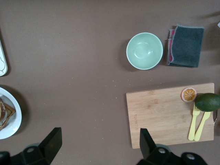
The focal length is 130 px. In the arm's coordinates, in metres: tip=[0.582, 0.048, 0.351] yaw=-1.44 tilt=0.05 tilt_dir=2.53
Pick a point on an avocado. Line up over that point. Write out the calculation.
Avocado: pixel (208, 101)
Going straight down, the gripper lands at: (110, 84)
Gap right in the image ≈ 0.329 m
Gap up in the image ≈ -0.050 m
Image right, in the arm's axes = (cos(yaw), sin(yaw)) = (cos(-1.44), sin(-1.44)) = (0.130, -0.991)
Image up, in the arm's axes = (-sin(yaw), cos(yaw)) = (0.991, 0.130)
Move = gap right × image right + gap up × image up = 0.329 × (0.130, -0.991) + (-0.050) × (0.991, 0.130) = (-0.007, -0.333) m
New position = tip + move = (0.582, 0.048) + (-0.007, -0.333) = (0.575, -0.285) m
Length of the move = √((-0.007)² + (-0.333)²) = 0.333 m
Lined up before moving (within 0.02 m)? 0.333 ≥ 0.02, so no
